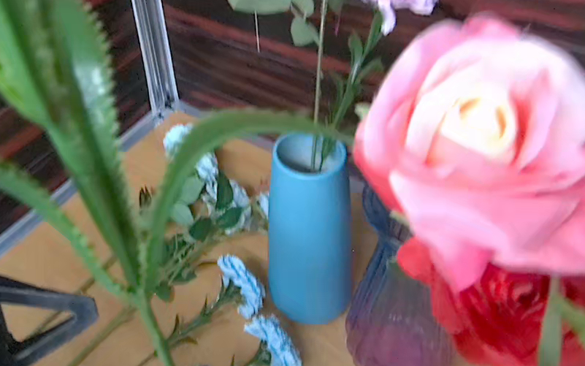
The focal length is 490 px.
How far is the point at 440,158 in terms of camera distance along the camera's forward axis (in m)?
0.184

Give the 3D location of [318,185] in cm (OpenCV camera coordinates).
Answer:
(2.1, 0.1, 49.3)

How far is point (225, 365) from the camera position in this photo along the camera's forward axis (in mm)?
583

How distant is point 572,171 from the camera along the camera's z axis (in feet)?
0.600

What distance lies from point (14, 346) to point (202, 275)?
373 mm

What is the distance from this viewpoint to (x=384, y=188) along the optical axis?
19.5 cm

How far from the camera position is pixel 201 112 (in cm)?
92.0

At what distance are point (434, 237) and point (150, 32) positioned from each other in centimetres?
75.5

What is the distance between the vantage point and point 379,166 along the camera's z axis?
192 mm

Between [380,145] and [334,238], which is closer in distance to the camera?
[380,145]

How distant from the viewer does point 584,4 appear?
504 millimetres

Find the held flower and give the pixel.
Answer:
(93, 172)

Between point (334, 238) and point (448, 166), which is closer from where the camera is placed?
point (448, 166)

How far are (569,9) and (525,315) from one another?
36.6 centimetres

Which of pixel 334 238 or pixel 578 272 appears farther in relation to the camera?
pixel 334 238

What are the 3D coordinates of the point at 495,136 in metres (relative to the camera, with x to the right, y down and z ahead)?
(0.063, -0.015, 0.181)

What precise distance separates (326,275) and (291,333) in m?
0.096

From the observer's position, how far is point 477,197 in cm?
18.1
